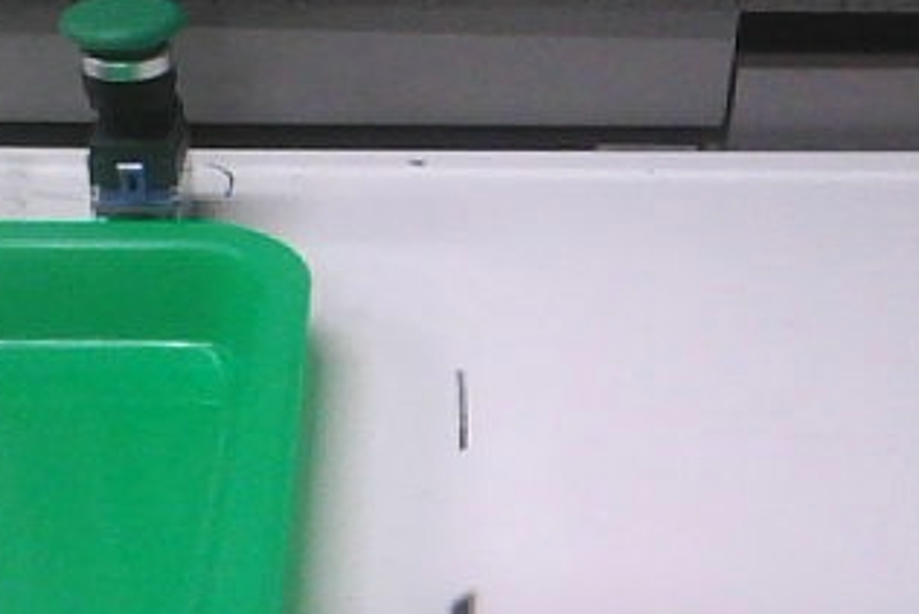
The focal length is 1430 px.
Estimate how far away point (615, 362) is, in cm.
42.2
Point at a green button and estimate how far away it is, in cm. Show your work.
Pixel: (114, 24)
Edges: (62, 23), (181, 23)
Span in pixels = 181 - 62 = 119 px
Real span ≈ 3.6 cm
Distance from the camera = focal length · real span / span in pixels = 1430 · 3.6 / 119 = 43.3 cm
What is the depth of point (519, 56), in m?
0.522
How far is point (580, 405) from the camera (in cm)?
40.4
